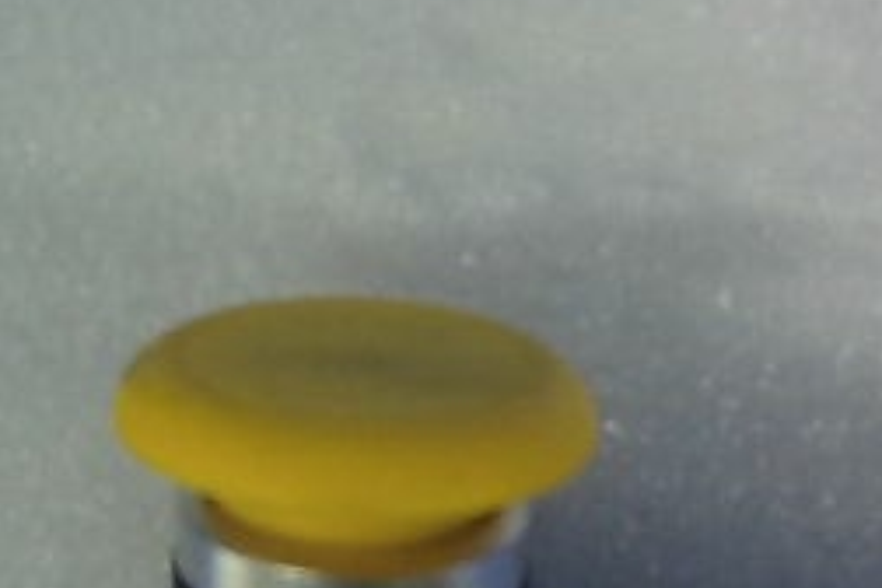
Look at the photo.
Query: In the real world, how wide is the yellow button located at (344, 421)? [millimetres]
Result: approx. 45 millimetres
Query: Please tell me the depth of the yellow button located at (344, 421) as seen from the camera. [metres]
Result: approx. 0.147 metres
